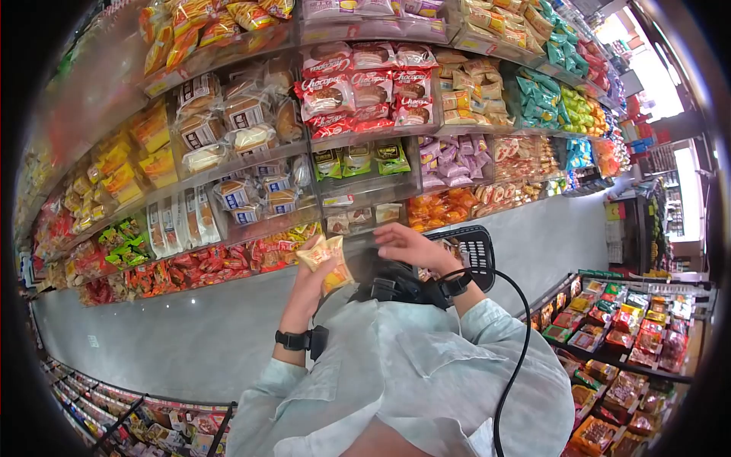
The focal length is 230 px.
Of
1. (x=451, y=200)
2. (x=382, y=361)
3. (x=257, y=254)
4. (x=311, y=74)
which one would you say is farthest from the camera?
(x=451, y=200)

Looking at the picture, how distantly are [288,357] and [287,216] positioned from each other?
0.49 meters

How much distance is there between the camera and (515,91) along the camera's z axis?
513mm

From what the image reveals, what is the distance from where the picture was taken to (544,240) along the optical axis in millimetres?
1851

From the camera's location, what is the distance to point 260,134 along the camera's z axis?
0.39m

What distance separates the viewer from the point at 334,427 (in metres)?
0.16

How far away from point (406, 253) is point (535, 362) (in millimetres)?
309

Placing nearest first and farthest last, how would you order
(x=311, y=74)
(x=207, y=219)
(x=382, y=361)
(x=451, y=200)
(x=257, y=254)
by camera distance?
(x=382, y=361)
(x=311, y=74)
(x=207, y=219)
(x=257, y=254)
(x=451, y=200)

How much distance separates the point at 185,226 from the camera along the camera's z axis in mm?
565

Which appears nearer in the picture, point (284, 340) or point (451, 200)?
point (284, 340)

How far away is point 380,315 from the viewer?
399 millimetres

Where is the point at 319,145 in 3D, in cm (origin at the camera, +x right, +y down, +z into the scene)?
(-10.6, -17.8, 46.1)

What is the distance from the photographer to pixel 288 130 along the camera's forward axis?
17.53 inches

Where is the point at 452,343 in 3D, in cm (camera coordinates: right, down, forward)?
(11.9, 16.3, 29.6)

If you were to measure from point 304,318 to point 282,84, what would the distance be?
1.554 feet

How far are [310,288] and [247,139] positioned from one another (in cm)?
31.3

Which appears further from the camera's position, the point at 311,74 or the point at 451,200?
the point at 451,200

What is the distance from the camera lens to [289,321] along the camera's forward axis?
400mm

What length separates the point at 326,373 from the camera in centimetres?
28.0

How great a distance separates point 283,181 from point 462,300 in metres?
0.57

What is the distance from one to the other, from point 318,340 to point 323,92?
464 mm

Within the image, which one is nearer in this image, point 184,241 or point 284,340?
point 284,340

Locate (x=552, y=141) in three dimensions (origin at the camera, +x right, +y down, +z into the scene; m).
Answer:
(0.976, -0.478, 0.902)
